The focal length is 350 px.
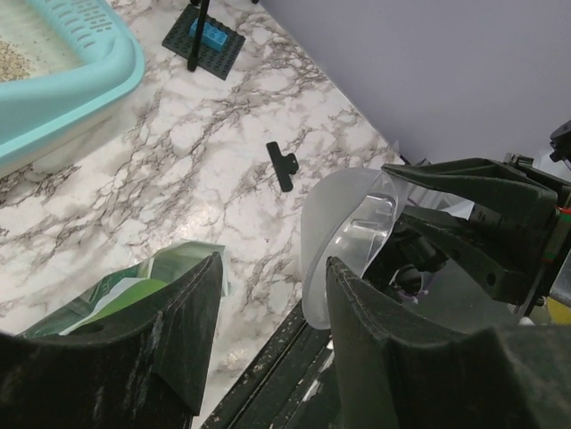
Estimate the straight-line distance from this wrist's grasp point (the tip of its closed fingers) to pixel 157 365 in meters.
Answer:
0.079

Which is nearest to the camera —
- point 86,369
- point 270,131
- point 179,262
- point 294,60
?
point 86,369

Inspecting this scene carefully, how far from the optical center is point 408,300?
67.9cm

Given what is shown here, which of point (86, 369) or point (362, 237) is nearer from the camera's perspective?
point (86, 369)

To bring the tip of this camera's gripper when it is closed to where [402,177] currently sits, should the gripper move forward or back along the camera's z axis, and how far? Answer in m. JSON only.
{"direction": "forward", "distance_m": 0.112}

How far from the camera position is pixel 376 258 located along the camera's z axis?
657mm

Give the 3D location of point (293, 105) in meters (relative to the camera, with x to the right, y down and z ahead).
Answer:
(0.013, -0.239, 0.733)

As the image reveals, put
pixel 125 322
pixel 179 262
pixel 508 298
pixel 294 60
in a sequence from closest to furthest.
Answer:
pixel 125 322, pixel 508 298, pixel 179 262, pixel 294 60

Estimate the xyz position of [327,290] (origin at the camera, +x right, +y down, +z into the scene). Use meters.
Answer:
(0.015, 0.027, 0.133)

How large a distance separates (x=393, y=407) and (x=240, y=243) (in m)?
0.519

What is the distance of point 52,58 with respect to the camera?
1.744ft

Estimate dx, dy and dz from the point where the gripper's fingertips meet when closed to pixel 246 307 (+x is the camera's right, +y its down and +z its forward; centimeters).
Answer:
(-5.7, 11.7, 38.9)

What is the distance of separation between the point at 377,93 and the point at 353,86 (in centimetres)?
6.1

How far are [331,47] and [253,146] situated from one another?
1.122ft

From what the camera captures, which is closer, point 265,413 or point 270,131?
point 265,413

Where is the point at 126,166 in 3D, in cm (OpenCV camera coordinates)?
(-24.6, -7.9, 53.0)

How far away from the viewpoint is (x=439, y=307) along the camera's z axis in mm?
706

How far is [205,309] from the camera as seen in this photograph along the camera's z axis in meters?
0.115

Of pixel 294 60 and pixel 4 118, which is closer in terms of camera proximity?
pixel 4 118

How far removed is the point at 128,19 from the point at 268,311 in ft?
1.877

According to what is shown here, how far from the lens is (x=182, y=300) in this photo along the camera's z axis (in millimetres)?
94

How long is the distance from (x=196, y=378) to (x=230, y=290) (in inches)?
17.22

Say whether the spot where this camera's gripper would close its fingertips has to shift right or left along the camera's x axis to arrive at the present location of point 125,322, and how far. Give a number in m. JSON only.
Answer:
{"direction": "left", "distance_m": 0.030}

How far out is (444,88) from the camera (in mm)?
718

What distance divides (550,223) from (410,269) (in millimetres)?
545

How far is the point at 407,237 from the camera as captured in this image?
0.584 meters

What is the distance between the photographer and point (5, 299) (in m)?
0.410
